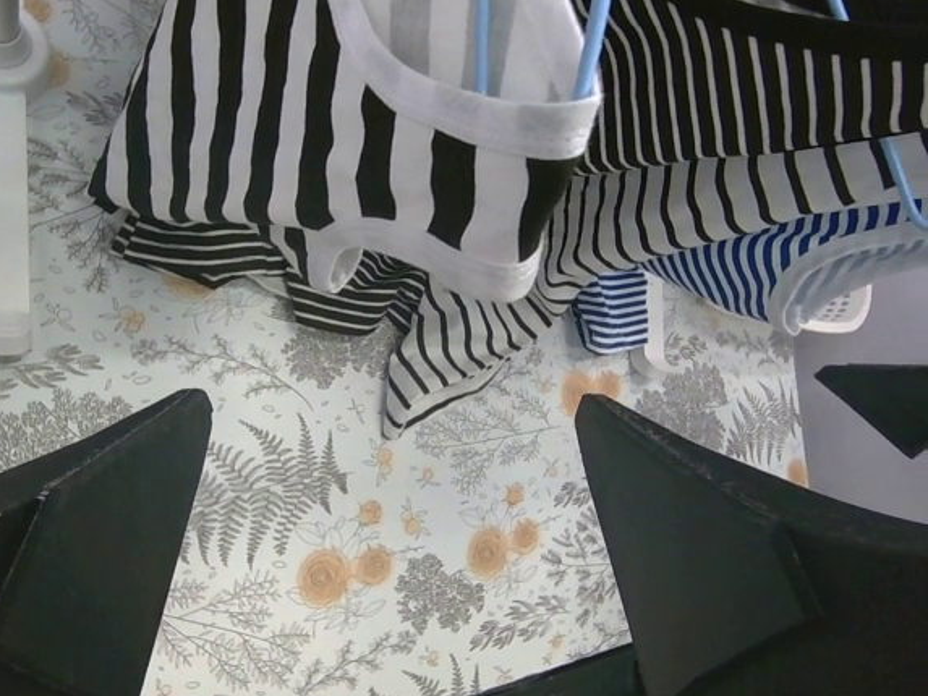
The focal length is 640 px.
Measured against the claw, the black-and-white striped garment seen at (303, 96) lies left.
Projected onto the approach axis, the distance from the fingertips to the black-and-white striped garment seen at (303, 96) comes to 0.138 m.
